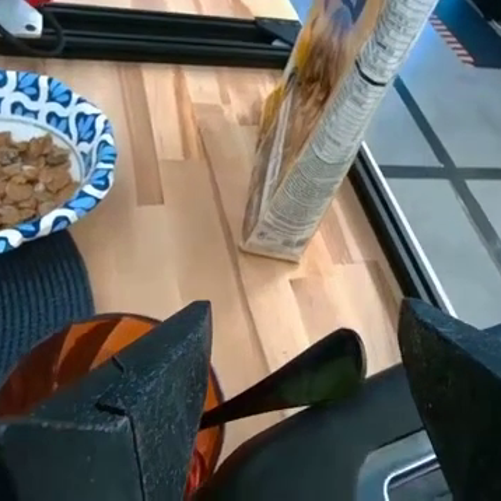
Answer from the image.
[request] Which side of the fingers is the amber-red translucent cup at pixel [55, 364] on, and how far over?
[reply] 10.0 centimetres left
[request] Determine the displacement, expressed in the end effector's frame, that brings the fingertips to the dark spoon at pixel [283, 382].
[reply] 0.6 centimetres left, then 4.4 centimetres down, then 3.6 centimetres forward
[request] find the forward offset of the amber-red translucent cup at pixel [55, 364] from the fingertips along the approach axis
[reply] 6.3 centimetres
